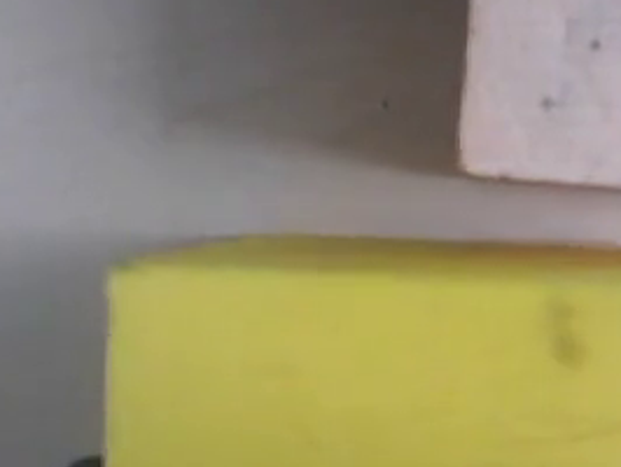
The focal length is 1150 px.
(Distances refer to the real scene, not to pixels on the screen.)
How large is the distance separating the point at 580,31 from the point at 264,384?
0.168 ft

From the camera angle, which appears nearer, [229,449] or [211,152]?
[229,449]

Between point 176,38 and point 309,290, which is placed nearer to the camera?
point 309,290

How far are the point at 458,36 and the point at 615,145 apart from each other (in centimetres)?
4.8

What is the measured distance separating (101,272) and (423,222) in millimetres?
48

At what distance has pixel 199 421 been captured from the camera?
10.0cm

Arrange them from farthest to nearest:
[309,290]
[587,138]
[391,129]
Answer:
[391,129] > [587,138] > [309,290]

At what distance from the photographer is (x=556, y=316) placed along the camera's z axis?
0.10m

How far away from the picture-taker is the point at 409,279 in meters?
0.10

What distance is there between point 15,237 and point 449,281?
9.5 centimetres

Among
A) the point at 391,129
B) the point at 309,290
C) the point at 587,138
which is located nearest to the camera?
the point at 309,290

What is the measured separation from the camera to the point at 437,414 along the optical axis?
0.320 ft

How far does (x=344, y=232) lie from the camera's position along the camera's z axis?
16.6 cm

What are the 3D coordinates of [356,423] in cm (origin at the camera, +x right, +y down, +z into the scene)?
(0.4, 1.6, 9.8)

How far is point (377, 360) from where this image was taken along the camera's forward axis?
0.322 ft

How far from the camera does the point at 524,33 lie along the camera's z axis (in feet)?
0.40

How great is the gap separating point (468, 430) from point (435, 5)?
82mm

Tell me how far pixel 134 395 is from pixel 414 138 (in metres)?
0.07

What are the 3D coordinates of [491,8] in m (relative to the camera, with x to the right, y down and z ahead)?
(0.019, -0.024, 0.121)

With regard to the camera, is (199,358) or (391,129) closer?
(199,358)

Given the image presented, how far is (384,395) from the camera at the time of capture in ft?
0.32

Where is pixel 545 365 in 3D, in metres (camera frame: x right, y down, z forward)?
(0.020, 0.011, 0.096)

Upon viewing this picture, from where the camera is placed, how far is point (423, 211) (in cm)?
16.4
